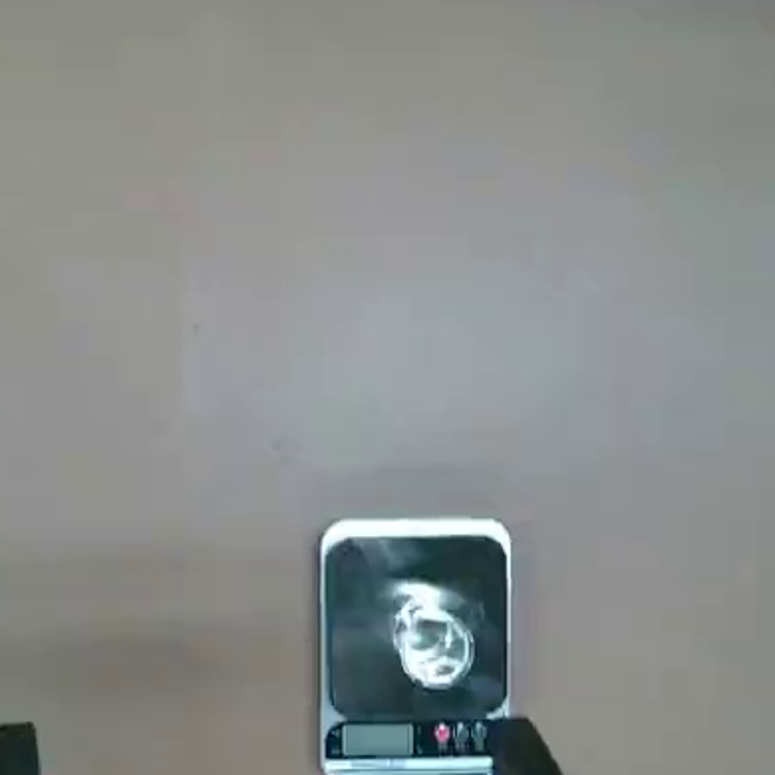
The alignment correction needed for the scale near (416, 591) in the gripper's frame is 0.085 meters right and 0.100 meters down.
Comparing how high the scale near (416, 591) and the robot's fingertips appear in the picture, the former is higher.
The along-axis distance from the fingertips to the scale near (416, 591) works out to 0.425 meters.
